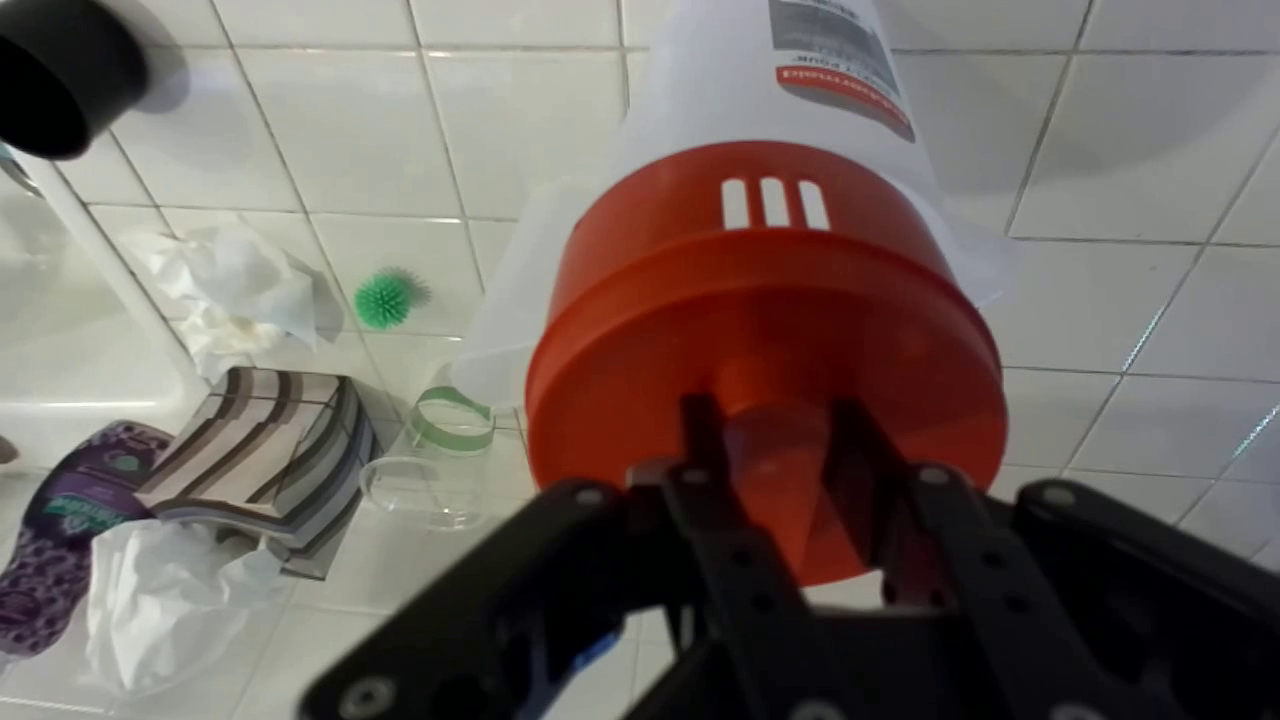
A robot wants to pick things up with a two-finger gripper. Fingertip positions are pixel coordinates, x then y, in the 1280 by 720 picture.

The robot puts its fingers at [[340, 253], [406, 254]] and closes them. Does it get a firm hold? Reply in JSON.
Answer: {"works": false, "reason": "misses"}

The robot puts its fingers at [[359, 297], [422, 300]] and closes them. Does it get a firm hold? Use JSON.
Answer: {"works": true}

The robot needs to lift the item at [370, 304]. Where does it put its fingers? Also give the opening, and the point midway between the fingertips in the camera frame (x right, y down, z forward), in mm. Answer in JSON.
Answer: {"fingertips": [[339, 285], [432, 286]], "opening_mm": 72, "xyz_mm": [-184, -54, 526]}

